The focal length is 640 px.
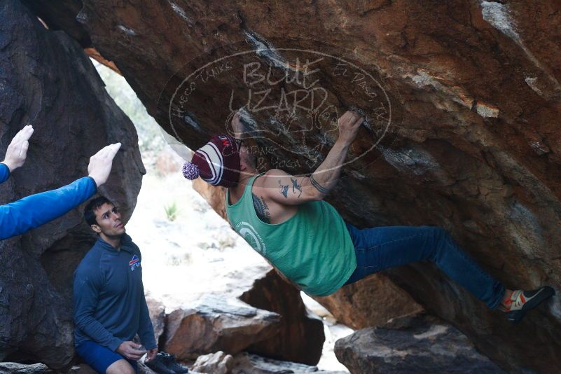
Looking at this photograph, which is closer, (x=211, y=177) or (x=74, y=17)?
(x=211, y=177)

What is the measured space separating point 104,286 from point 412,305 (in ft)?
14.3

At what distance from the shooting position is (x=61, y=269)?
5.02 metres

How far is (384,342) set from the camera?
5941 mm

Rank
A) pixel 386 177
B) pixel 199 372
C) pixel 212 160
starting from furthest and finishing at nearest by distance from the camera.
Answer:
pixel 199 372
pixel 386 177
pixel 212 160

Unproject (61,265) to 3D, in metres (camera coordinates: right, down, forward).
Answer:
(-1.71, 0.61, 5.03)

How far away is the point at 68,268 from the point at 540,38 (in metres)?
3.89

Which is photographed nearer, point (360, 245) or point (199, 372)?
point (360, 245)

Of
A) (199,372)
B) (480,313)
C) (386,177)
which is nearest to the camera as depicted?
(386,177)

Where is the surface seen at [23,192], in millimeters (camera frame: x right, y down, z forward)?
(-1826, 37, 4566)

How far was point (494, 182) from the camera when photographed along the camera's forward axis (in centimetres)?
364

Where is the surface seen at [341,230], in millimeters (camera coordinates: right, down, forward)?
(371, 266, 3910)

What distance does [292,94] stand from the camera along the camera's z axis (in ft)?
12.8

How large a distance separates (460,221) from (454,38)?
1729 mm

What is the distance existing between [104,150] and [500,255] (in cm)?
261

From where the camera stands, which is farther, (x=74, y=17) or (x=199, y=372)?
(x=199, y=372)

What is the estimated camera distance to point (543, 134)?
3.01 metres

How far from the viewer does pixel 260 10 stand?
132 inches

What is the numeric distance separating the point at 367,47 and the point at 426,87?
34 centimetres

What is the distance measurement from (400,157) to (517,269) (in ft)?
3.77

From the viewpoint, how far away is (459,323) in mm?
5668

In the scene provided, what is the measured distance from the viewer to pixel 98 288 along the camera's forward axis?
4.66 m

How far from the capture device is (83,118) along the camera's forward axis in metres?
5.26
